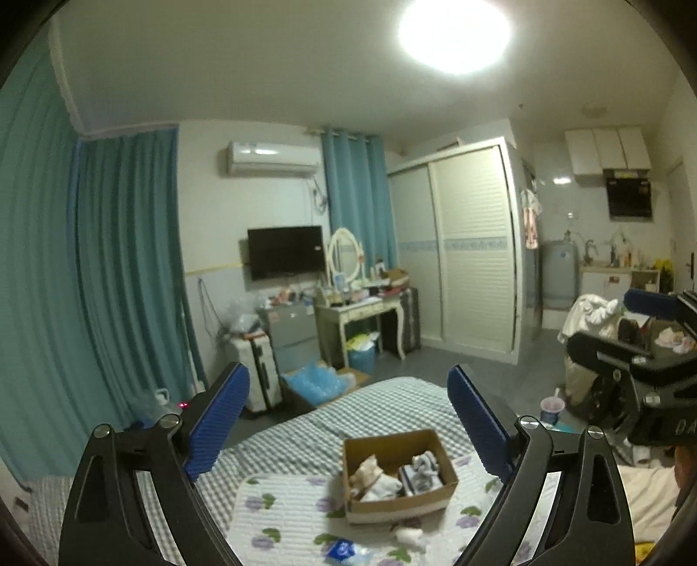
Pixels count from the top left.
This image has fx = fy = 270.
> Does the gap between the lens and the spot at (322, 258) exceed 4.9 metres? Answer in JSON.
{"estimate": false}
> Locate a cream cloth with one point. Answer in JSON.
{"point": [370, 472]}
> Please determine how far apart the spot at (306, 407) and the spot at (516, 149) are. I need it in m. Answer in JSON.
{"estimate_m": 2.94}
